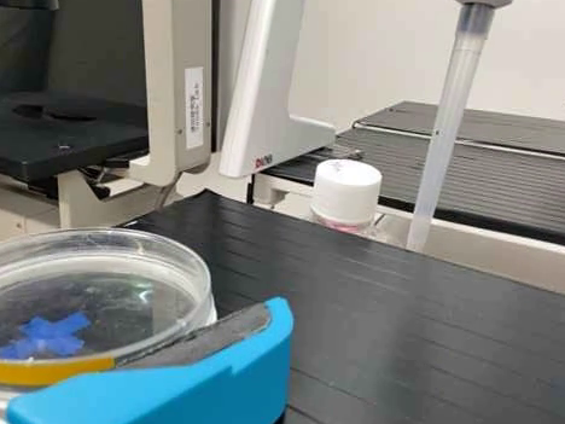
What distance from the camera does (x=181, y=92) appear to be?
37.3 cm

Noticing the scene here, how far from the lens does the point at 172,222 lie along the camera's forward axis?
1.089 feet

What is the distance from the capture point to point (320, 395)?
195mm

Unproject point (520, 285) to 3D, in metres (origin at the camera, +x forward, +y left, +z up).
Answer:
(0.287, -0.126, -0.039)

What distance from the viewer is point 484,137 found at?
26.02 inches

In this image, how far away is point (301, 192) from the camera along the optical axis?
1.434 feet

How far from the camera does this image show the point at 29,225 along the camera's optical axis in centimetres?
45.2

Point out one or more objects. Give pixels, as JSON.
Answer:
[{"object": "round clear petri dish", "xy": [137, 296]}]

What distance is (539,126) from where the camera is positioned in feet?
2.422

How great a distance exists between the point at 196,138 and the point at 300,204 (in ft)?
0.329

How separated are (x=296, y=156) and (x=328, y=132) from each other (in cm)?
4.7

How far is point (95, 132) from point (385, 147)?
0.290m

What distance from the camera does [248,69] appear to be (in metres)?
0.385

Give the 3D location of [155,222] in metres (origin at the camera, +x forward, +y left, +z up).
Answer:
(0.331, 0.078, -0.007)

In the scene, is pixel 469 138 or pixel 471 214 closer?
pixel 471 214

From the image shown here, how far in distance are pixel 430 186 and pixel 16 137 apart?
319 mm
